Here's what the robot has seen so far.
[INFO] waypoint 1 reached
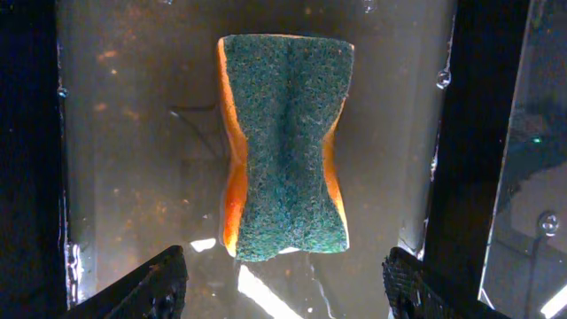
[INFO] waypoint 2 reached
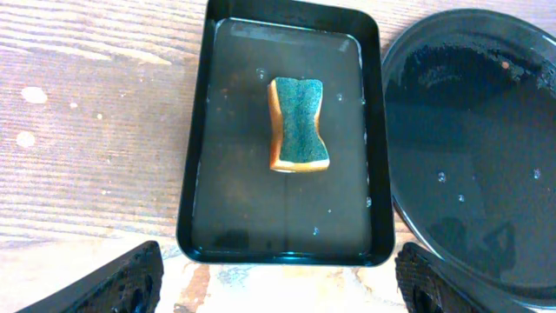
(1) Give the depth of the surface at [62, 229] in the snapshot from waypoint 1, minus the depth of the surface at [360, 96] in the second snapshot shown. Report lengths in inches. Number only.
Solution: -7.8
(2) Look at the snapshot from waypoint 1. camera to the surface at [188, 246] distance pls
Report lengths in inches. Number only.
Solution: 5.4
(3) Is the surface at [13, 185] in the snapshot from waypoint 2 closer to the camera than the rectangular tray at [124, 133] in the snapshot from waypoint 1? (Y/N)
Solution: N
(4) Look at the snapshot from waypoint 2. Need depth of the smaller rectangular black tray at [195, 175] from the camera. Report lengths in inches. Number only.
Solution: 10.6
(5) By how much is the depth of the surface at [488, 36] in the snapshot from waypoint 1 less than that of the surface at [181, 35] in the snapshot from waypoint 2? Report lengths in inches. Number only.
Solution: 7.5
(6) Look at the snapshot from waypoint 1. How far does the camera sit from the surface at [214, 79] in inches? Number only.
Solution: 5.0
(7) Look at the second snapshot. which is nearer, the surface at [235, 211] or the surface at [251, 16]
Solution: surface at [235, 211]
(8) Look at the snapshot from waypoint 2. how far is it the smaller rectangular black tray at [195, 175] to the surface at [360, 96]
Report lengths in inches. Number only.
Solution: 7.9
